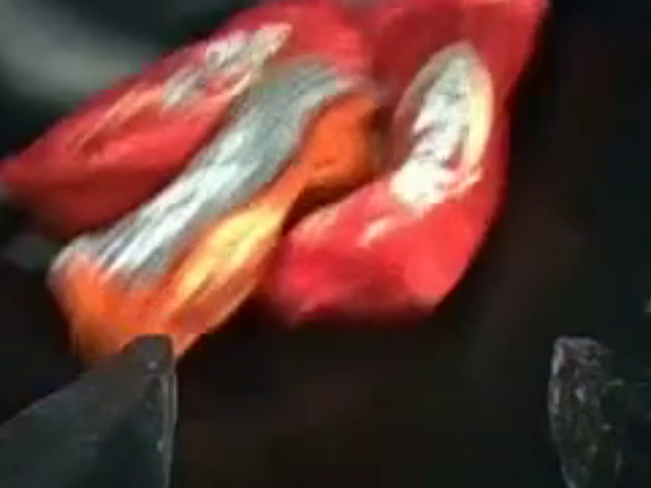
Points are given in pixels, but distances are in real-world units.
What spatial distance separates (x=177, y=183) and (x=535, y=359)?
0.064m

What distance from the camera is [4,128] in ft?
0.524

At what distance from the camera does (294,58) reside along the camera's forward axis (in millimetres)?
157

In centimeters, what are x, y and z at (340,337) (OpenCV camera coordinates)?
(0.2, 1.5, 14.6)

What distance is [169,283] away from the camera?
0.140 m

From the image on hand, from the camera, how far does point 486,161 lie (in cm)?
14.7

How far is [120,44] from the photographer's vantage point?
0.173 meters

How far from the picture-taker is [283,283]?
14.4 cm

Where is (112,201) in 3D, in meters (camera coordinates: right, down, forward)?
(-0.038, -0.007, 0.153)

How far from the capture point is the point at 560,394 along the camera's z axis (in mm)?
104

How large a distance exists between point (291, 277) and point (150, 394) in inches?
2.21

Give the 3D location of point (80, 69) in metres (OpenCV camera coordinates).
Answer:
(-0.048, -0.034, 0.169)

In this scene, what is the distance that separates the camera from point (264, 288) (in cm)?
14.5

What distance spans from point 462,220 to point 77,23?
0.281 ft

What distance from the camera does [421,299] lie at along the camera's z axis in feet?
0.472
